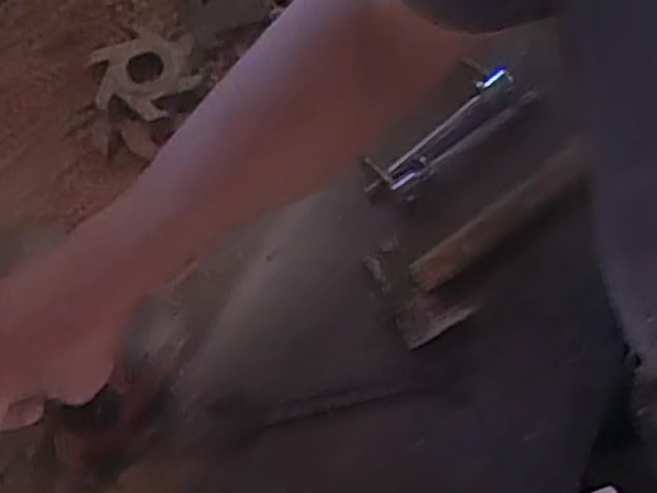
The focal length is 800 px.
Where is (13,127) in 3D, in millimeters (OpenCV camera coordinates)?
(-295, -111, 761)

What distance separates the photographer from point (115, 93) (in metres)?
0.733

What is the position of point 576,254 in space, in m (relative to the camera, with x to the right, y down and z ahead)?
(0.212, 0.007, 0.675)

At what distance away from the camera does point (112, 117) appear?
72.6cm

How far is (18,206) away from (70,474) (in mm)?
252

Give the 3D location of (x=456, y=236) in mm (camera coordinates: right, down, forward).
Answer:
(110, -8, 680)

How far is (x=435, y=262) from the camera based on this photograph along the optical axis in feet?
2.213

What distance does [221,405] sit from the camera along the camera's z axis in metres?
0.676

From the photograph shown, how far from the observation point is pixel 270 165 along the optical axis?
1.493ft

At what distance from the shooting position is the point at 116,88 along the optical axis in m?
0.734

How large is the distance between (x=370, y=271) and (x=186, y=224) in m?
0.230

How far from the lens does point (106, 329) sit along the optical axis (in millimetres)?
476

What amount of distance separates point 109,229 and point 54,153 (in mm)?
309

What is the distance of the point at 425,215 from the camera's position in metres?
0.684

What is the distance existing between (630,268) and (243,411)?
0.358 meters

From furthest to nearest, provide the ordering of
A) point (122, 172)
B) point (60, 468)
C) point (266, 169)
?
point (122, 172), point (60, 468), point (266, 169)

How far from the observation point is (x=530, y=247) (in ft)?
2.232

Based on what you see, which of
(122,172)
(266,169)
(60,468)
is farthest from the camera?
(122,172)

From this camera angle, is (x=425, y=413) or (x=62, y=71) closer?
(x=425, y=413)

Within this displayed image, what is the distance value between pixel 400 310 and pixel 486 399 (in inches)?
3.98

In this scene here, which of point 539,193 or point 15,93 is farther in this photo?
point 15,93

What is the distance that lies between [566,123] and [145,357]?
419mm

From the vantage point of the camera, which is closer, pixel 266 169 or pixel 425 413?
pixel 266 169
